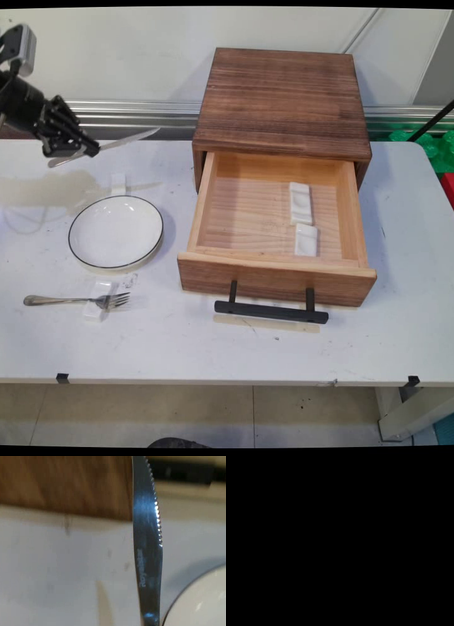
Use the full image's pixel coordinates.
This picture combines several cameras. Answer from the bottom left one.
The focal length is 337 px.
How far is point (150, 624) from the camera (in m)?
0.177
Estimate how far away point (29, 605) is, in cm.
40.4
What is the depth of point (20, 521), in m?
0.445
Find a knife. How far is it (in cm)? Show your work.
Position in the image: (148, 549)
Endpoints: (134, 556), (162, 554)
Size in the image = √((162 - 134)² + (556 - 554)²) = 28 px
True size ≈ 1.4 cm
Depth = focal length · true size / size in the image = 337 · 1.4 / 28 = 16.8 cm
